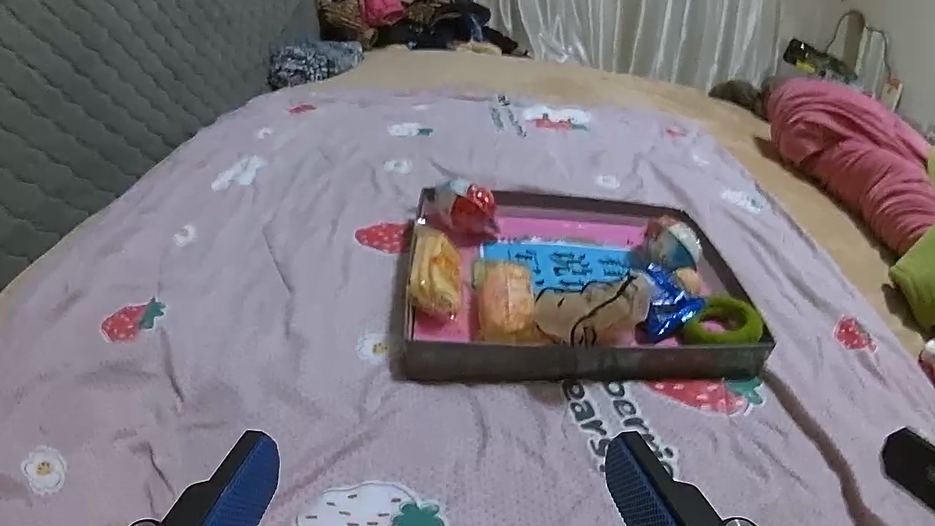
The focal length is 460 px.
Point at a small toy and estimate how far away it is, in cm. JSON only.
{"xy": [463, 206], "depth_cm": 42.3}
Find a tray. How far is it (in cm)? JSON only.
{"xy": [435, 350], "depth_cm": 30.4}
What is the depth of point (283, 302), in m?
0.360
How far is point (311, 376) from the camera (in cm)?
30.2
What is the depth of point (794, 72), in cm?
201.2
